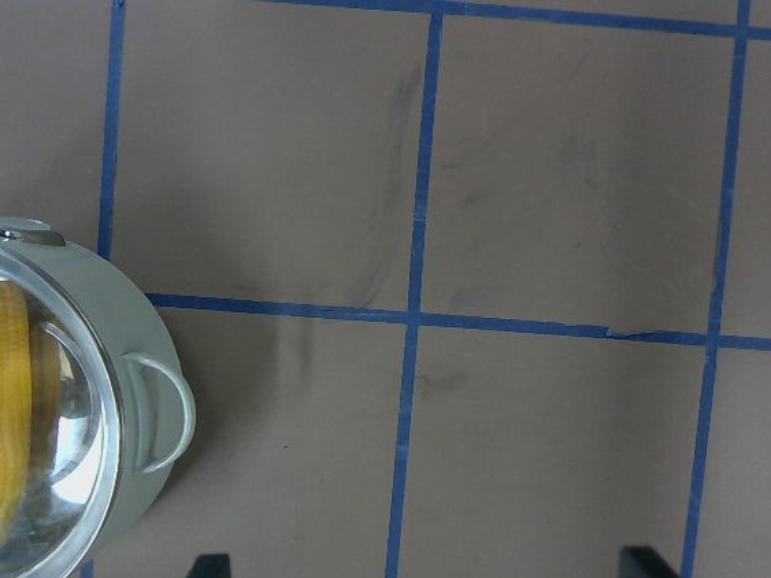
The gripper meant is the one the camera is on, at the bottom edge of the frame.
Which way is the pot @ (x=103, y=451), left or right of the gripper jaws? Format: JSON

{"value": "left"}

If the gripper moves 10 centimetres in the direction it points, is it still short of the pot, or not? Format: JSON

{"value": true}

